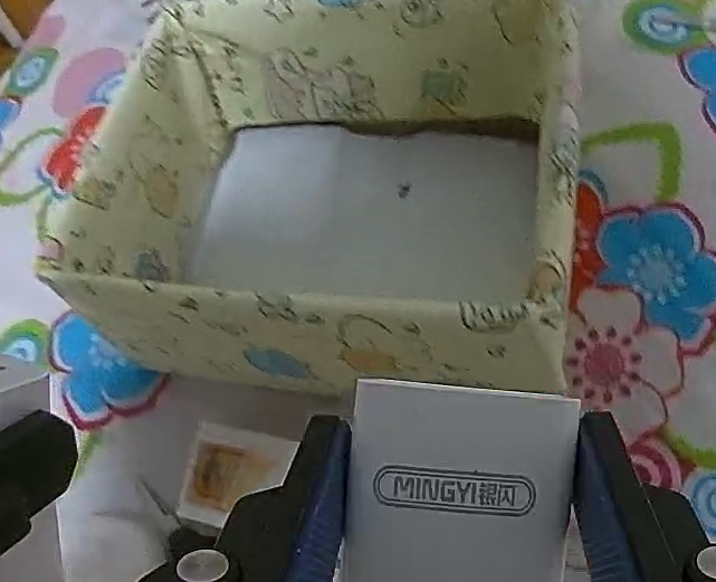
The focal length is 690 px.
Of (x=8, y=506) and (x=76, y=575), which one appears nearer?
(x=8, y=506)

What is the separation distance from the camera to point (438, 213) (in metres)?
0.33

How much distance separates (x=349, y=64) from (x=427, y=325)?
0.16 m

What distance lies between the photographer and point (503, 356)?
8.37 inches

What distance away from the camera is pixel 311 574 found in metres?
0.09

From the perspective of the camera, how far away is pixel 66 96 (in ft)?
1.48

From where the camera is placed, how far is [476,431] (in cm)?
11.2

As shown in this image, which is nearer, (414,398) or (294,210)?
(414,398)

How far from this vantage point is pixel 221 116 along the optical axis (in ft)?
1.18

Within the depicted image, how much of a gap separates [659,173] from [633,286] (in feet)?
0.22

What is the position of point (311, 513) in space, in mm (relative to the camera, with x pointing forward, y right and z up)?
(94, -7, -32)

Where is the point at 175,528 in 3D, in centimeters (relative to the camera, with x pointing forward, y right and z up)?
(29.1, -8.4, -10.7)

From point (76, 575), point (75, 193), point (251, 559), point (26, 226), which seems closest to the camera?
point (251, 559)

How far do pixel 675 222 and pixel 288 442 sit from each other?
0.680 feet

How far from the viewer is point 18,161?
1.415 ft

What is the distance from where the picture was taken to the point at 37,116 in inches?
17.69

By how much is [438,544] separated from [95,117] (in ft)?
1.33

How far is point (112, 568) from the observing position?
0.28 m

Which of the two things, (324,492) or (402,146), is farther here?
(402,146)

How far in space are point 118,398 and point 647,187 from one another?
0.933 ft

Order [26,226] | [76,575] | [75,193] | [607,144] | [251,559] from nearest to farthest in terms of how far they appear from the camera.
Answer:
[251,559], [75,193], [76,575], [607,144], [26,226]

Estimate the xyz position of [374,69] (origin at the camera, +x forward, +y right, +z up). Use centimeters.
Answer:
(31.3, 0.6, 10.4)

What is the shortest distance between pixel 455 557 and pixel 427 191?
9.64 inches
